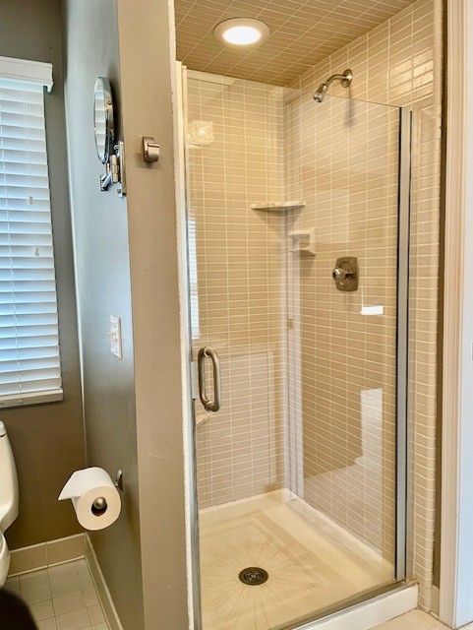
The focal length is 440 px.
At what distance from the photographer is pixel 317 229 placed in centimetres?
217

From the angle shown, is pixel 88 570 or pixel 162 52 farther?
pixel 88 570

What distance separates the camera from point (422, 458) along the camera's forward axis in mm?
1631

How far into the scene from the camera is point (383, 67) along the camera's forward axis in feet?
5.67

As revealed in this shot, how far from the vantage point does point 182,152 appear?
4.22 feet

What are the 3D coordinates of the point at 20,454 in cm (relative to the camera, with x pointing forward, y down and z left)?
(192, 61, 95)

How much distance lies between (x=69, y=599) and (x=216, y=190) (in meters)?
1.89

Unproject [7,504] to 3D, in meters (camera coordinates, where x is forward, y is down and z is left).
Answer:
(1.74, 0.75, 0.91)

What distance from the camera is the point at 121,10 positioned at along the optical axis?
1.08m

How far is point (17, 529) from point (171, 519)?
44.3 inches

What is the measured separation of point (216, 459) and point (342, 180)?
147 centimetres

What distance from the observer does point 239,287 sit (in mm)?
2229

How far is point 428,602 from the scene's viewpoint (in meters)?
1.66

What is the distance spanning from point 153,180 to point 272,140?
1.27 m

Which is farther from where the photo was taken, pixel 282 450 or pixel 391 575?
pixel 282 450

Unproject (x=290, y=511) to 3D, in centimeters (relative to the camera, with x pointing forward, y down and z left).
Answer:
(227, 102, -28)

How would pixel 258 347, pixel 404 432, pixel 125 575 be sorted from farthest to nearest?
pixel 258 347
pixel 404 432
pixel 125 575

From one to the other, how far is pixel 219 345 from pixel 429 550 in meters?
1.20

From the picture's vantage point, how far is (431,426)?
1596 mm

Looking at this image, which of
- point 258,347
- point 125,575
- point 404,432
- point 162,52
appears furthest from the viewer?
point 258,347

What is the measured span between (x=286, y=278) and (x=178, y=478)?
136 cm

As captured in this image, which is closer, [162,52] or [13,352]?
[162,52]

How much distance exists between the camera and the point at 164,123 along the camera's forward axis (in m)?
1.15
